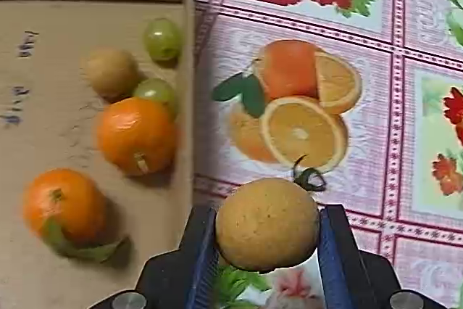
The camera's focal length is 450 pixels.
* **width across the round tan-yellow fruit at (x=270, y=221):** 2.7 centimetres
